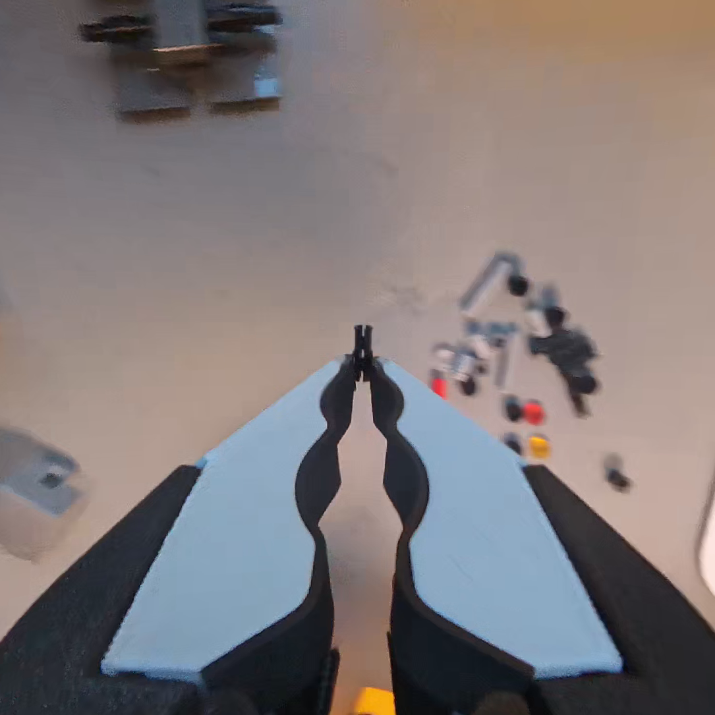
Need depth of the surface at column 339, row 387 from the camera. Tell me briefly.
Approximately 121 mm.

Estimate how far from the lens the surface at column 234, row 327 is. Tell me briefly.
About 207 mm.

distance from camera to the surface at column 188, row 151? Tell me briefly.
Depth: 200 mm.

Distance of the surface at column 501, row 567 from the lens? Tell me briefly.
73 mm, roughly.

Compute the depth of the surface at column 120, row 467 in camera coordinates. Tell me briefly.
215 mm from the camera.

How much distance separates the camera from the surface at column 373, row 2? Tell me briefly.
Roughly 193 mm.

